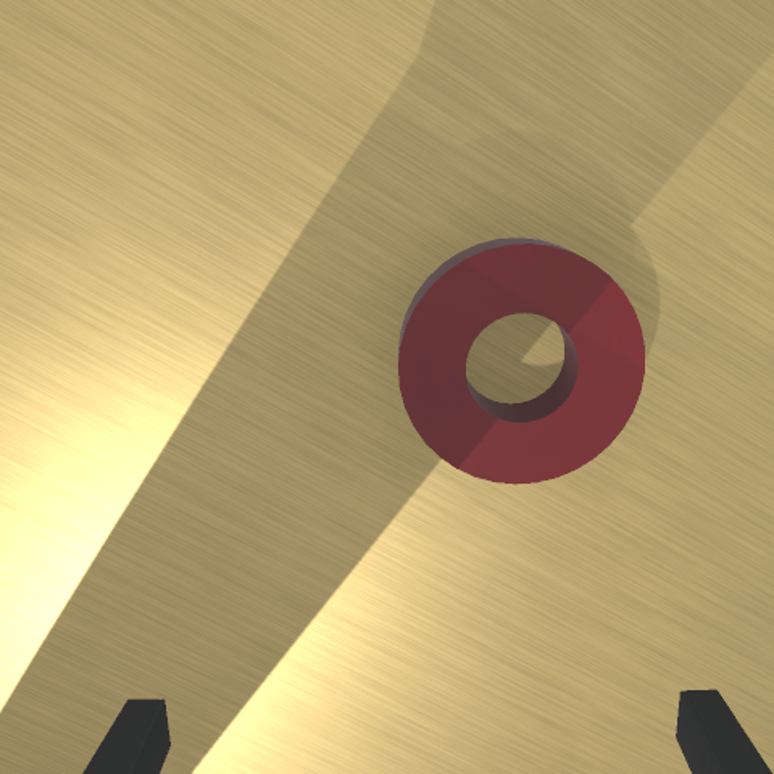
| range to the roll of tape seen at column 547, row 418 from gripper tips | 114 mm |
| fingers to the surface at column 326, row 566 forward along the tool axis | 124 mm |
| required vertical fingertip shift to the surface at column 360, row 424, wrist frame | Up: 6 mm |
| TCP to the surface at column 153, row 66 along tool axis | 127 mm |
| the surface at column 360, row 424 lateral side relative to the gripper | Left |
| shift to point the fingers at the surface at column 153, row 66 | Left: 73 mm, up: 110 mm |
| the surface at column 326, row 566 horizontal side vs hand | Left |
